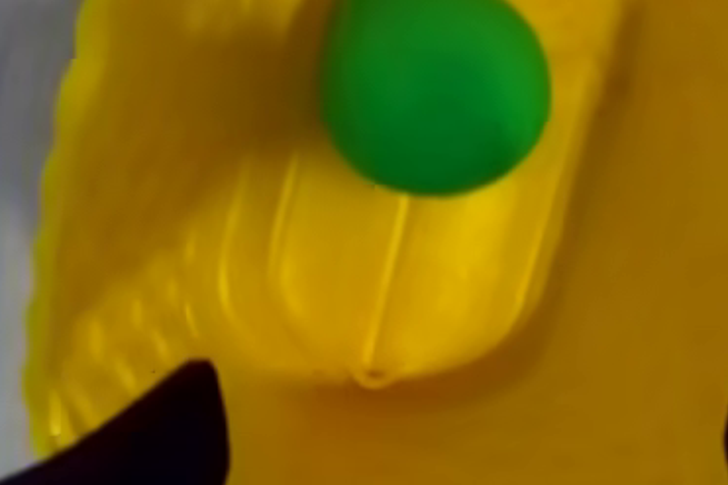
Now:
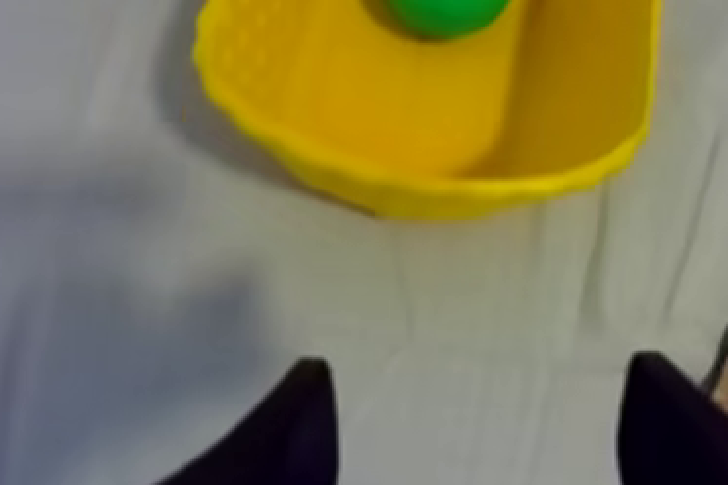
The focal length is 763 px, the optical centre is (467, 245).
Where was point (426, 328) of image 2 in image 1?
out of view
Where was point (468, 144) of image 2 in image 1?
[479, 324]
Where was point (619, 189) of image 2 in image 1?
hidden
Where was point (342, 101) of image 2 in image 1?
[291, 260]
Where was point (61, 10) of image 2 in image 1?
out of view
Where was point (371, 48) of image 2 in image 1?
[337, 170]
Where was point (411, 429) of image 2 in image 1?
out of view
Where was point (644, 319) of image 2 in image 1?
out of view
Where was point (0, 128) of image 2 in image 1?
out of view
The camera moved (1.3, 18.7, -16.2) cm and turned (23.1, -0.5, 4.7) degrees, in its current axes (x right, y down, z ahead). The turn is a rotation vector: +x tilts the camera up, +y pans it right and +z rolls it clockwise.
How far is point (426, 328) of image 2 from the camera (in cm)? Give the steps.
Match in image 1: out of view, so can't triangulate
Depth by eye ≈ 40.1 cm
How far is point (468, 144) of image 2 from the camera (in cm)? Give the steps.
Match in image 1: (479, 324)
Lens distortion: small
With the camera's turn undone = (479, 324) rotated by (-23.1, 0.5, -4.7) degrees = (509, 666)
Parallax in y = 666 - 144 = 522 px
Pixels from centre = 666 - 245 = 421 px
Depth = (focal length · move down - pixels from centre · move ahead) / parallax = (763 · 18.7 - 421 · (-16.2)) / 522 = (14268.1 - (-6820.2)) / 522 = 21088.3 / 522 = 40.4 cm
